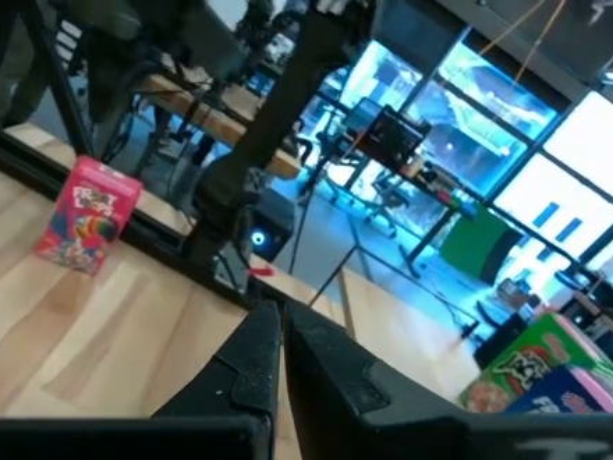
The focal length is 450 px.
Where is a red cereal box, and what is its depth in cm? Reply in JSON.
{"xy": [99, 195], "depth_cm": 48.5}
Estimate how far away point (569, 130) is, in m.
4.081
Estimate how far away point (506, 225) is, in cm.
407.7
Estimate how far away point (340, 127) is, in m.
3.789
